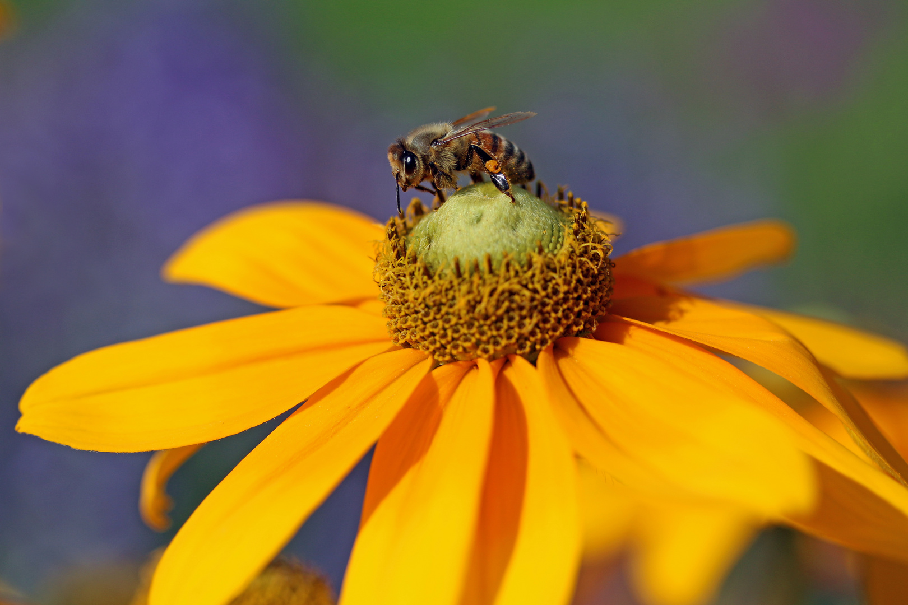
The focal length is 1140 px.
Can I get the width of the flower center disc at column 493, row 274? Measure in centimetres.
2.1cm
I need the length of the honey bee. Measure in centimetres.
1.4cm
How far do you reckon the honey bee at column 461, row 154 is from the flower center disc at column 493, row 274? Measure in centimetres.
2.3cm
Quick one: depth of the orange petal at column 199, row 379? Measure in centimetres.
10.2cm
